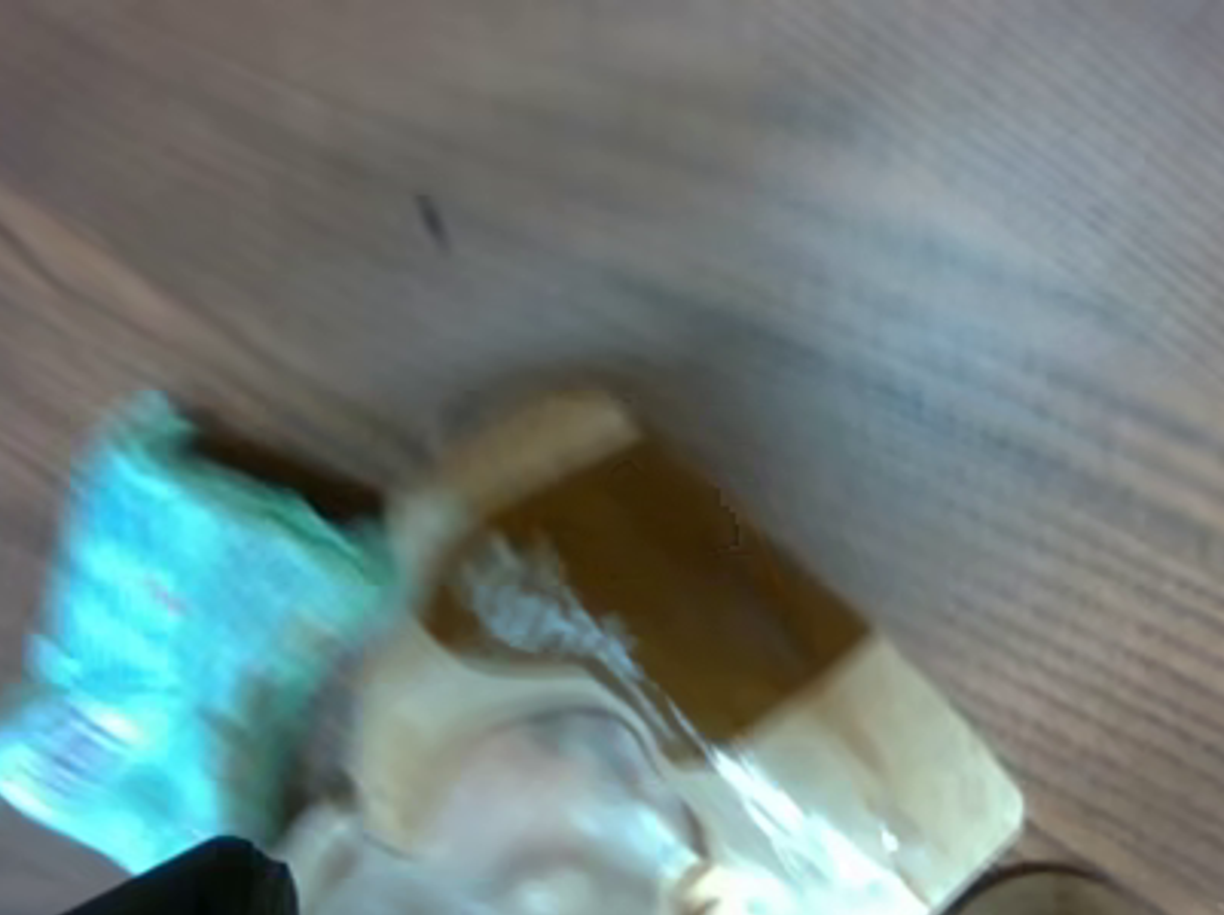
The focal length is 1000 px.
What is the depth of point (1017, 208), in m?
0.24
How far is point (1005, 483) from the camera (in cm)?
26.0
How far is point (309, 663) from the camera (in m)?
0.23
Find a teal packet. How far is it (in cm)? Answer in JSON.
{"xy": [221, 581], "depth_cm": 22.0}
